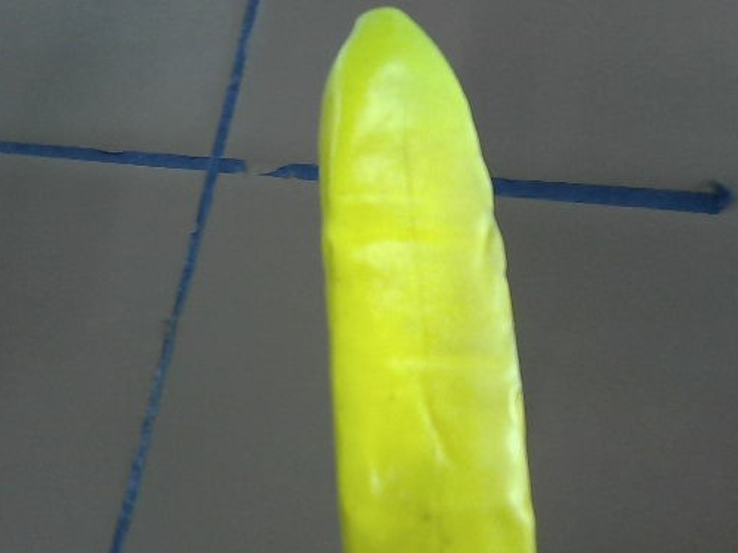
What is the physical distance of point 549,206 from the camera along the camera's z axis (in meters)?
0.353

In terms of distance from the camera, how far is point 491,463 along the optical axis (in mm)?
126

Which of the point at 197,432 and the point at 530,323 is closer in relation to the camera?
the point at 530,323

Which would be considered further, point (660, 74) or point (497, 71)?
point (497, 71)

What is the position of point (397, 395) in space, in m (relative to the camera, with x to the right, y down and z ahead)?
(0.005, 0.023, 0.129)

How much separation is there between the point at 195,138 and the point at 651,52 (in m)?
0.291

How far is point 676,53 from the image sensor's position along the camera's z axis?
1.121 ft

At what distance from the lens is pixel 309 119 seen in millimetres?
433

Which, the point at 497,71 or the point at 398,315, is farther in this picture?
the point at 497,71

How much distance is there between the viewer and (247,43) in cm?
47.0

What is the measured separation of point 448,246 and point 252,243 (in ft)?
1.014

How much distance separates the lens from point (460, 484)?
12.4 centimetres

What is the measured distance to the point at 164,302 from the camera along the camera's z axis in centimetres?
45.2

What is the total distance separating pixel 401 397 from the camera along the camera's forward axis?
129mm

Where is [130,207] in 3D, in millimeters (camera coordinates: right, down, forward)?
(-168, -49, 485)

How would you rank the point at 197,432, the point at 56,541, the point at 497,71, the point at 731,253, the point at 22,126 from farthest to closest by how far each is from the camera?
the point at 22,126, the point at 56,541, the point at 197,432, the point at 497,71, the point at 731,253

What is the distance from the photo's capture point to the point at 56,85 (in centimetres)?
55.1

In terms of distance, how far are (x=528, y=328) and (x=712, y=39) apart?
168 mm

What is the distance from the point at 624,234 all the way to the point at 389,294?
23.3 cm

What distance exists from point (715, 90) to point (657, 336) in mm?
123

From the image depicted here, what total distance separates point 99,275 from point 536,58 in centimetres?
32.4

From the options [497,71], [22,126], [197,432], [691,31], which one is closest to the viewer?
[691,31]

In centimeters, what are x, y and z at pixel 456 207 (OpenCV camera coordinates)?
(1.8, -1.4, 13.9)
